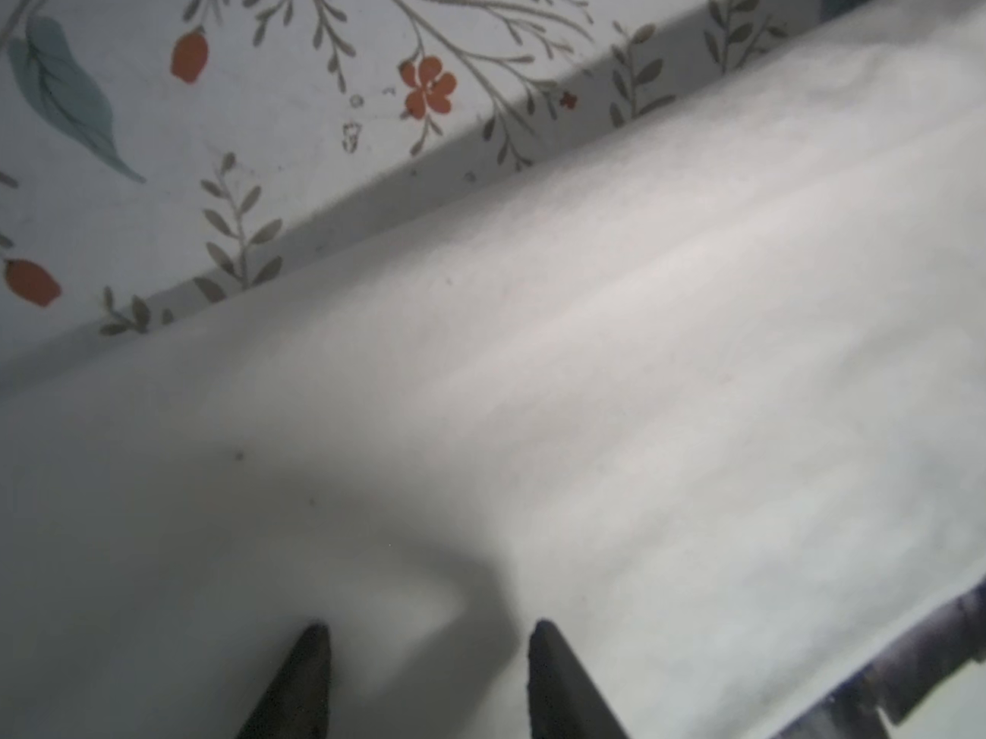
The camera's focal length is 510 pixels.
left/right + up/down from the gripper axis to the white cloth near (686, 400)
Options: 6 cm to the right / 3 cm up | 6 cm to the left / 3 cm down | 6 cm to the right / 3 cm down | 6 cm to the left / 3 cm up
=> 6 cm to the right / 3 cm up
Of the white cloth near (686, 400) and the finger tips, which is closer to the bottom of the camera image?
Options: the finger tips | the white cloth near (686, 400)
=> the finger tips
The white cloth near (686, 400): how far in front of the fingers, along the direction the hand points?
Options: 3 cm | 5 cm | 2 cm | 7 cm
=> 3 cm
